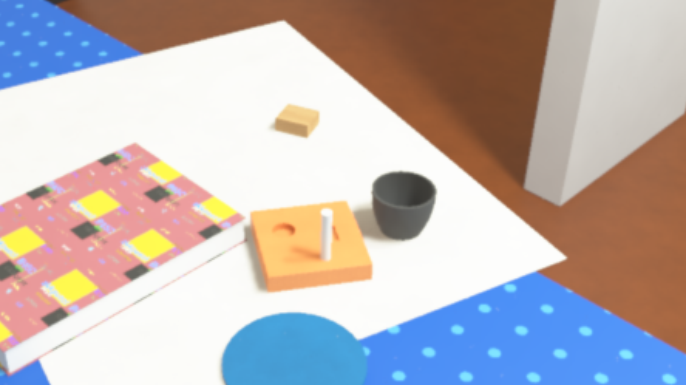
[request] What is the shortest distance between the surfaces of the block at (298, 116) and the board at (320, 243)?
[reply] 11.9cm
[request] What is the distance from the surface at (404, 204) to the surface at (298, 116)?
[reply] 15.4cm
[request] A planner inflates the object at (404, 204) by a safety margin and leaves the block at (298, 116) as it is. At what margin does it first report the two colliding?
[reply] 12.6cm
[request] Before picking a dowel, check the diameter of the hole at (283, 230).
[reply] 1.9cm
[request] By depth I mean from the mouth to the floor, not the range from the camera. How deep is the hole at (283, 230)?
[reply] 0.6cm
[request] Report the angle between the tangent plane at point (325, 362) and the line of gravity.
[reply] 90 degrees
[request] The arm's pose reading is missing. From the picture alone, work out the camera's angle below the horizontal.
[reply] 36 degrees
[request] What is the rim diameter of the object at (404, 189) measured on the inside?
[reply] 4.7cm
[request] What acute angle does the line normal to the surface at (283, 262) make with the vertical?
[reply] 0 degrees
